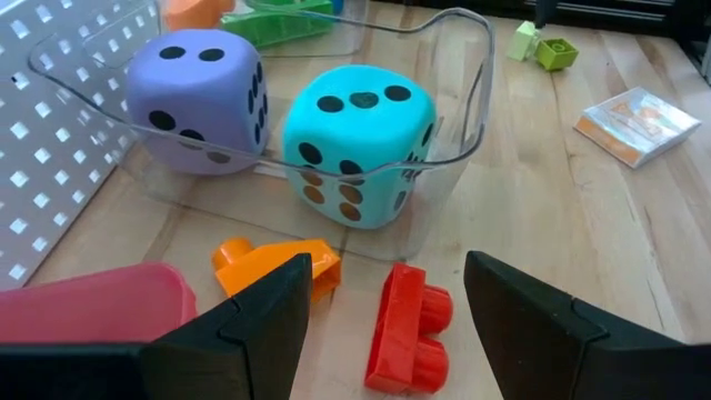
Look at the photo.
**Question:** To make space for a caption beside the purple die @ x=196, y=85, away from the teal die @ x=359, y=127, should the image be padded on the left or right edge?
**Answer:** Left.

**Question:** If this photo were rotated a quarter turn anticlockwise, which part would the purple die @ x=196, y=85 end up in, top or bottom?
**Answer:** Bottom.

